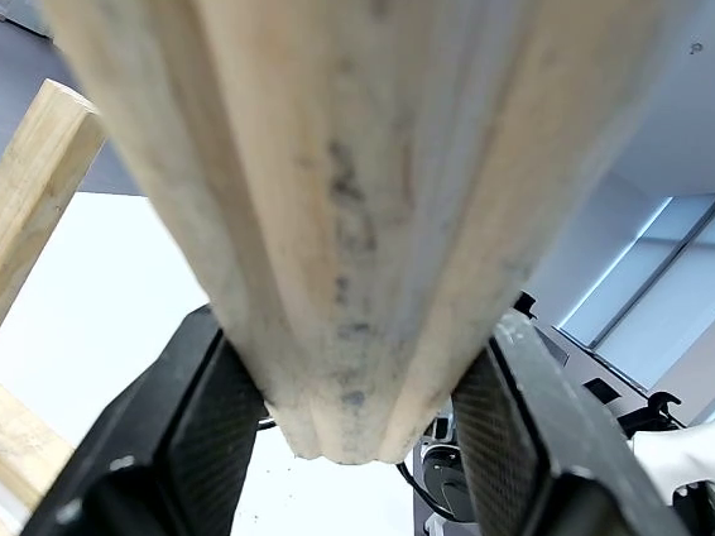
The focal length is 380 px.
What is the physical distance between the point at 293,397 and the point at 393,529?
44.0 centimetres

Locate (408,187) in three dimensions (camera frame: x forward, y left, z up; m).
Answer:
(0.040, -0.005, 0.008)

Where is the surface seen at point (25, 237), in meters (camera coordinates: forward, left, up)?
(0.196, 0.166, 0.015)

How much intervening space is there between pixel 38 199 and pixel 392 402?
0.682ft

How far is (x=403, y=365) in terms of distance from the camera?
0.219 feet

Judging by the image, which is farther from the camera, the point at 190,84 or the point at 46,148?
the point at 46,148

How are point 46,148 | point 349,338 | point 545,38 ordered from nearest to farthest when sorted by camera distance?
point 545,38 → point 349,338 → point 46,148

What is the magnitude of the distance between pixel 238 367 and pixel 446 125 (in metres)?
0.056

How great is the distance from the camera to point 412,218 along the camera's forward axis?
1.69 inches

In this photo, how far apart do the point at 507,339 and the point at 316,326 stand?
0.110 feet

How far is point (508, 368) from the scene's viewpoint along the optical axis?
2.37 inches

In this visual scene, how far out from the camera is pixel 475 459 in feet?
0.224

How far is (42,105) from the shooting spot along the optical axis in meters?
0.194

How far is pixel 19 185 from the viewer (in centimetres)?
19.3

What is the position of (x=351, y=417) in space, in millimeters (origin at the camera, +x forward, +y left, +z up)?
(82, 1, -33)

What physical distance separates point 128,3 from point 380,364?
0.182 feet

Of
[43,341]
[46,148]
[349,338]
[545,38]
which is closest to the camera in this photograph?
[545,38]

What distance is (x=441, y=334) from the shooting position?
0.199ft

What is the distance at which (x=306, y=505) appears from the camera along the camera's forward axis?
0.383 meters

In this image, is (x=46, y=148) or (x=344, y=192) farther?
(x=46, y=148)

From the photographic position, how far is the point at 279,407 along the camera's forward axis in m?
0.085

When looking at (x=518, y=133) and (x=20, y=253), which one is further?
(x=20, y=253)

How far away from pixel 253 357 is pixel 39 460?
1.006 feet
